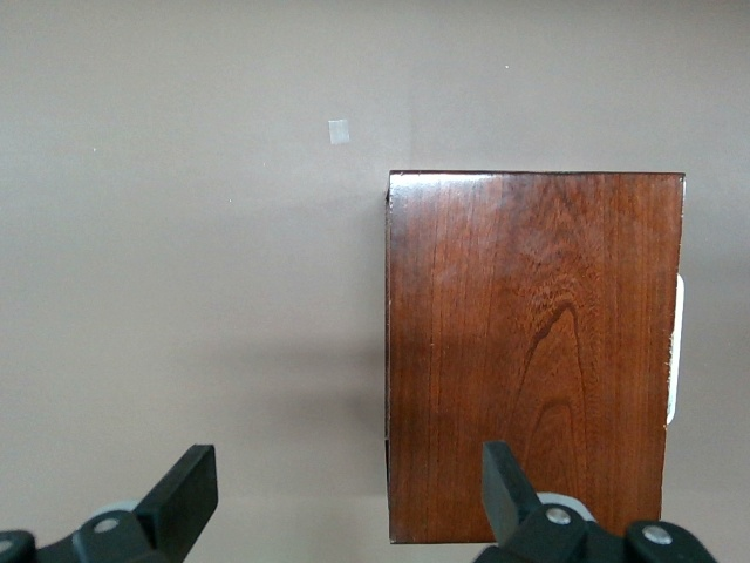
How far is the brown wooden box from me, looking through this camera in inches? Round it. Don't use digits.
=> Sixteen inches.
